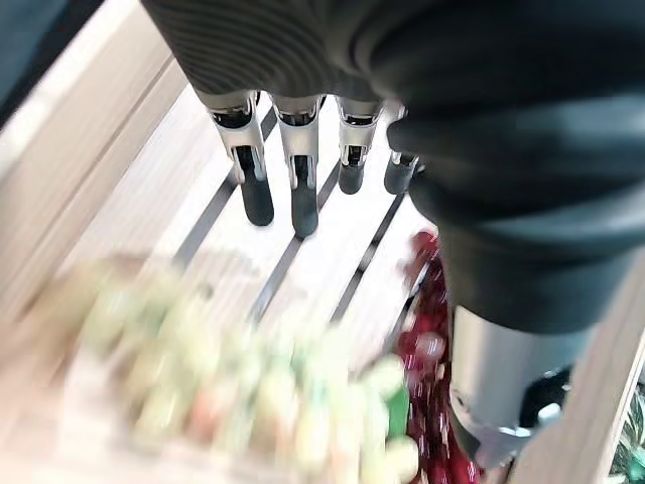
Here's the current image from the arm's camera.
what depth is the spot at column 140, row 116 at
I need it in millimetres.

about 159 millimetres

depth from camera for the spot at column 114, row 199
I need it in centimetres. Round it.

about 20 centimetres

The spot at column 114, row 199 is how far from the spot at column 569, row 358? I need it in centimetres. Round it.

about 24 centimetres

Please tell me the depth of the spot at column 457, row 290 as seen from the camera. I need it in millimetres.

about 65 millimetres

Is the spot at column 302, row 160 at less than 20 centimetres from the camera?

yes

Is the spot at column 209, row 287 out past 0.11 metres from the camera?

yes

